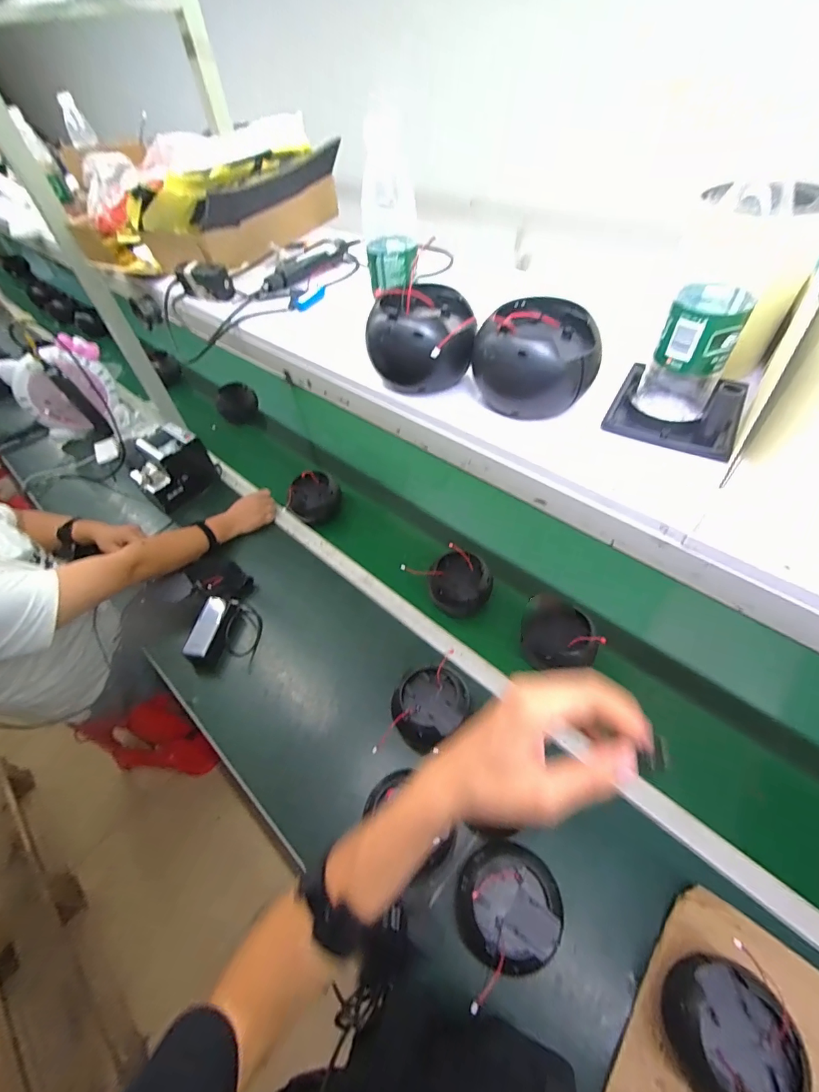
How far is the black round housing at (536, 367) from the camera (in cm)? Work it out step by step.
Endpoints: (471, 357), (602, 357)
Real size ~ 14.0 cm
Size in the image = 602 - 471 = 131 px
Focal length ~ 430 px
Distance from the camera = focal length * real size / size in the image = 430 * 14.0 / 131 = 46.0 cm
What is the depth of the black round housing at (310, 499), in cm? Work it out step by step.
Endpoints: (313, 470), (313, 528)
Real size ~ 14.5 cm
Size in the image = 528 - 470 = 58 px
Distance from the camera = focal length * real size / size in the image = 430 * 14.5 / 58 = 107.5 cm
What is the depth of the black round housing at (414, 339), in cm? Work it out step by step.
Endpoints: (422, 284), (422, 396)
Real size ~ 13.2 cm
Size in the image = 396 - 284 = 112 px
Distance from the camera = focal length * real size / size in the image = 430 * 13.2 / 112 = 50.7 cm
